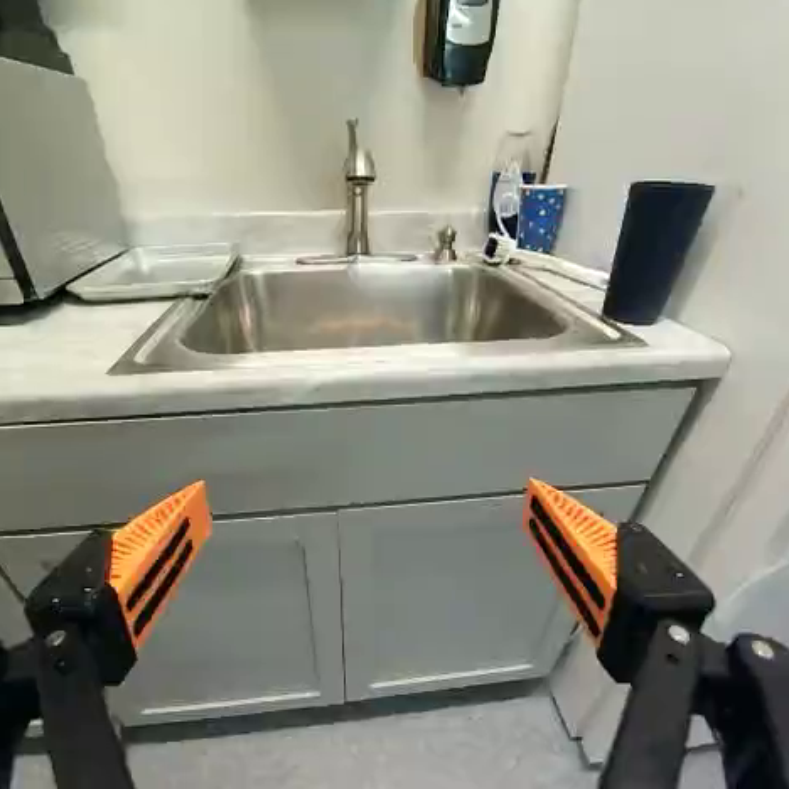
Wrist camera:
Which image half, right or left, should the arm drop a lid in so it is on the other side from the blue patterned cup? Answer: left
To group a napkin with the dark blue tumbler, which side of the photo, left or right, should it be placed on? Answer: right
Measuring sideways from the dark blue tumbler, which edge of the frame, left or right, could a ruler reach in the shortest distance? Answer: right
